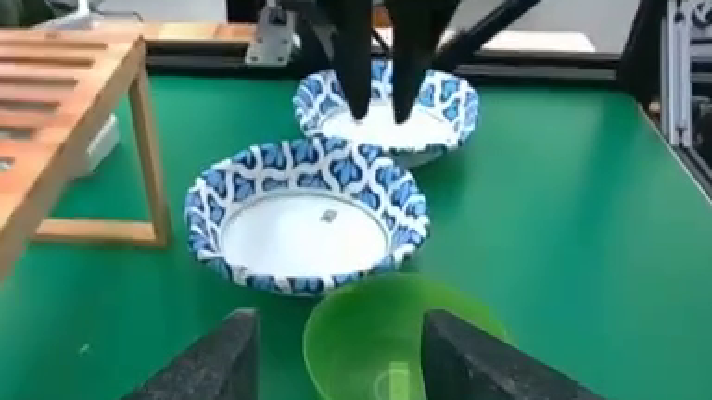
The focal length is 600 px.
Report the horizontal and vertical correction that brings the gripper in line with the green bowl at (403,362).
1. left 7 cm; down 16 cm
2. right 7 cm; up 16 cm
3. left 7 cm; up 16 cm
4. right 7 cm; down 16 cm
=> 4
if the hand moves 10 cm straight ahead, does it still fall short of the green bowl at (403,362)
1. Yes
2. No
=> 1
